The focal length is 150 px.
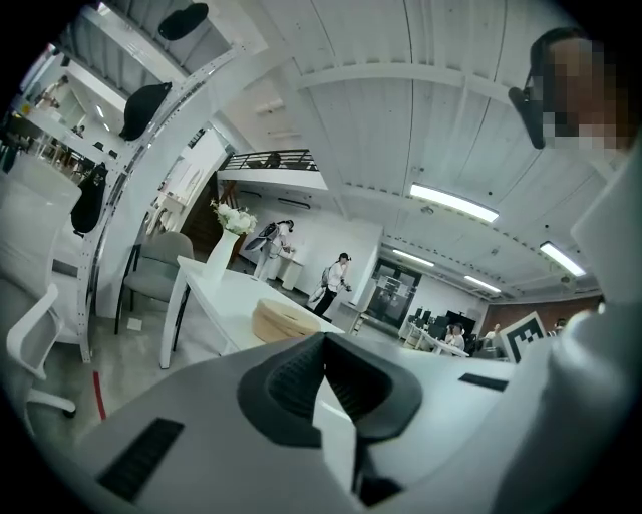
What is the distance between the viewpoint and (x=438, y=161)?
4.676ft

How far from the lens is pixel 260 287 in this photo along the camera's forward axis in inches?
36.23

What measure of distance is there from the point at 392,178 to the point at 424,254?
273.5 cm

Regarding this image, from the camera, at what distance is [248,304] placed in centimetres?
57.0

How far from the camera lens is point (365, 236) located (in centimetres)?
377.2

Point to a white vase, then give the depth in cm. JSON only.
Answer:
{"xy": [222, 259], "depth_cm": 60.4}

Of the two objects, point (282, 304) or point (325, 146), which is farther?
point (325, 146)

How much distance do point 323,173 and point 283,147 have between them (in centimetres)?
410.2

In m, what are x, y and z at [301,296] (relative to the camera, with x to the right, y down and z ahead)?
(-0.484, 0.989, 3.704)

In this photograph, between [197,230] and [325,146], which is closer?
[325,146]

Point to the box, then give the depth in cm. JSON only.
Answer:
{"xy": [285, 321], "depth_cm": 38.6}

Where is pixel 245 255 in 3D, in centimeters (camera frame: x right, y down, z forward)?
(-250.8, -6.2, 471.6)

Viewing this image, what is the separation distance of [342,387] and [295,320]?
0.389 m

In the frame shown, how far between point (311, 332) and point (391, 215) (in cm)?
339.9

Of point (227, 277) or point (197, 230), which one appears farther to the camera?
point (197, 230)

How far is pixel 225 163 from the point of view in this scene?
5.259 metres

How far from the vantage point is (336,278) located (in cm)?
302.4

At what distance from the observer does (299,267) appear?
3.815m

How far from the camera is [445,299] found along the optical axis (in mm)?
4075
